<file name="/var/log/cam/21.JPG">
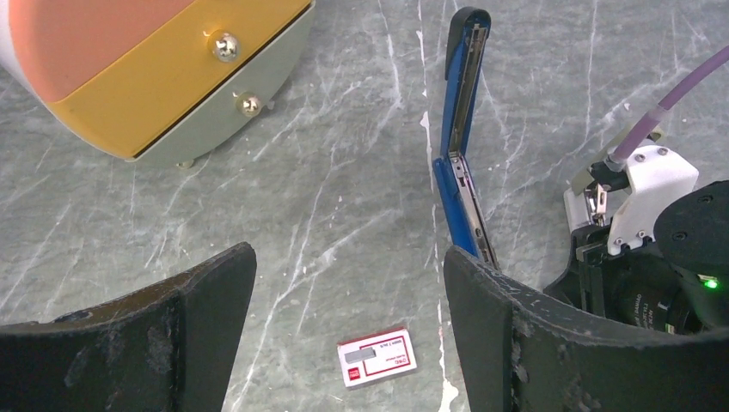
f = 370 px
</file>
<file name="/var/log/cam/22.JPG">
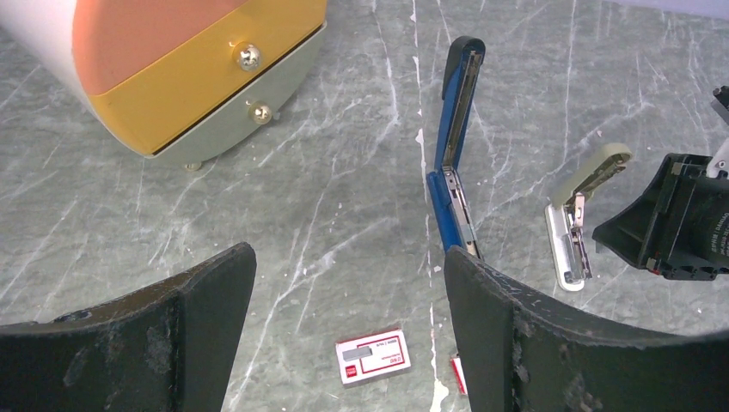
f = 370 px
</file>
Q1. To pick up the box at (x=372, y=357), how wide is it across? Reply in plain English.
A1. Maybe 39 mm.

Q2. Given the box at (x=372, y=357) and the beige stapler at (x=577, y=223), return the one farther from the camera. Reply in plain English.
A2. The beige stapler sits farther back.

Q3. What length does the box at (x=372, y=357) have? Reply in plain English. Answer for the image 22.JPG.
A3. 68 mm, roughly.

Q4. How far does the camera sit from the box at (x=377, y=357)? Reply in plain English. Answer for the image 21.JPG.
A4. I'd say 344 mm.

